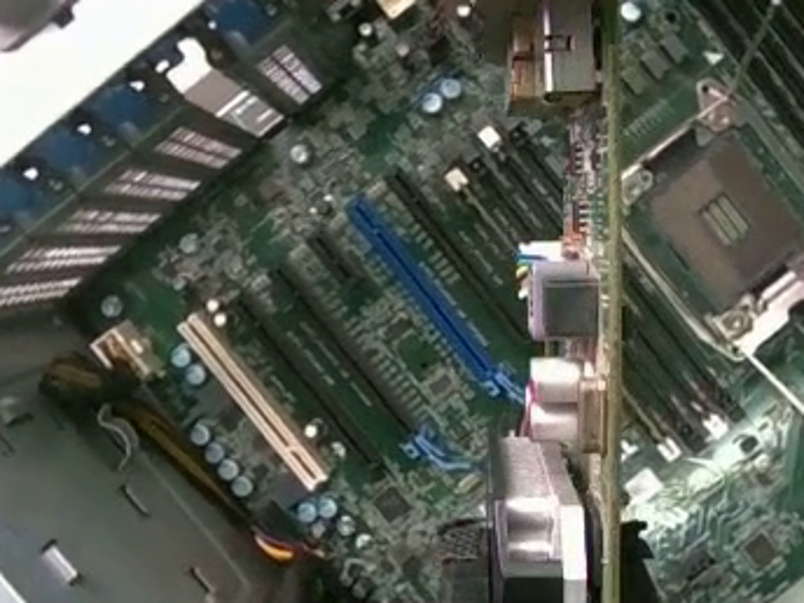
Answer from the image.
Is the square processor socket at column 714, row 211's pixel x-coordinate less than half the image width?
Answer: no
Which half of the picture (right or left) would you mask so that the square processor socket stays visible?
Answer: left
